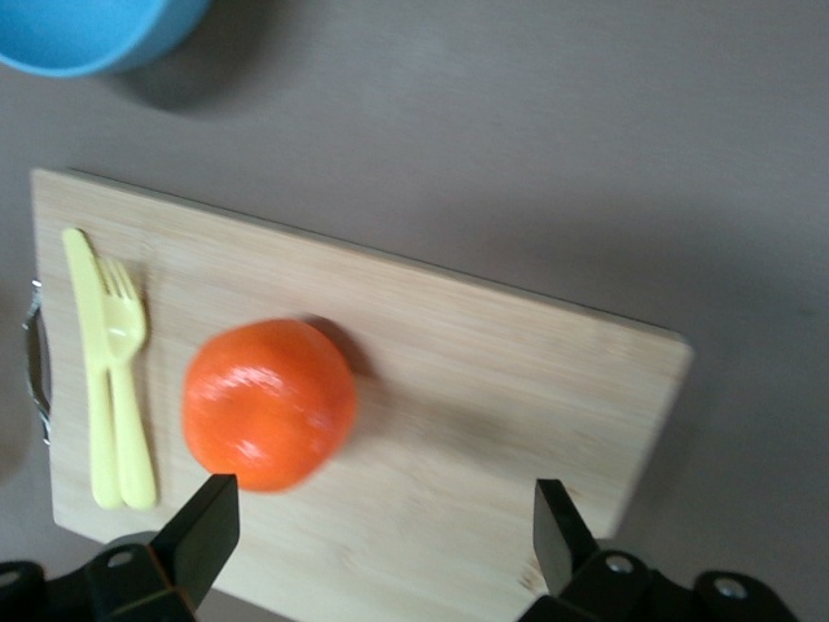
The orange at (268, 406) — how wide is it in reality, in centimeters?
Best guess: 7.4 centimeters.
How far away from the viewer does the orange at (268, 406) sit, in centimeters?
Approximately 20.0 centimeters.
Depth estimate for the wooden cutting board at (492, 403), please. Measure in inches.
9.4 inches or so.
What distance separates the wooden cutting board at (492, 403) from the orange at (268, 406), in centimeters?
approx 10.3 centimeters
